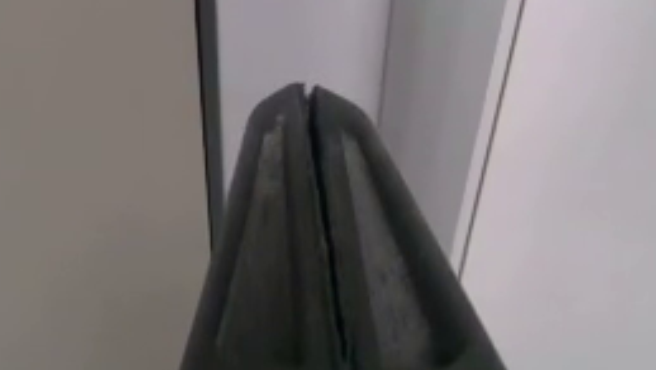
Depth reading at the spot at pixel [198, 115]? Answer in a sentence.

The depth at the spot at pixel [198, 115] is 50.8 centimetres.

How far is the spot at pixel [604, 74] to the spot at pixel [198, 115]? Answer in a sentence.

The distance from the spot at pixel [604, 74] to the spot at pixel [198, 115] is 24.6 centimetres.

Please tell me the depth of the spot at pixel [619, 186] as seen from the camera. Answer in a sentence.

The distance from the camera to the spot at pixel [619, 186] comes out to 58.3 centimetres.

